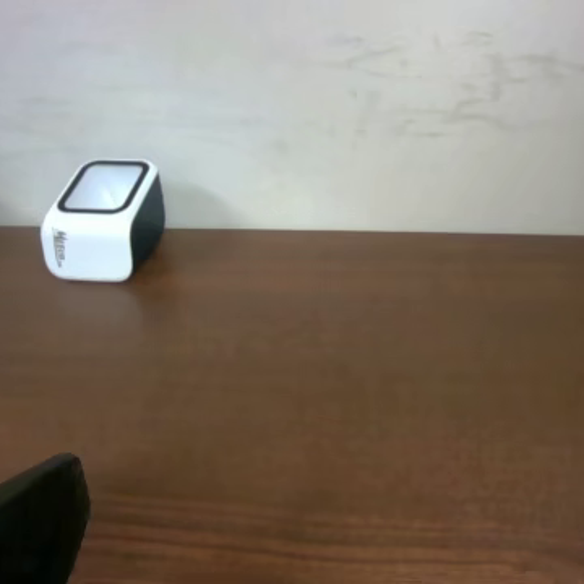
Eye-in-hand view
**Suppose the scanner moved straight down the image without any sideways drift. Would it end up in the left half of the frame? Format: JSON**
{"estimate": "yes"}

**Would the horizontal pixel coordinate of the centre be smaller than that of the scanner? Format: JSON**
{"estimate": "no"}

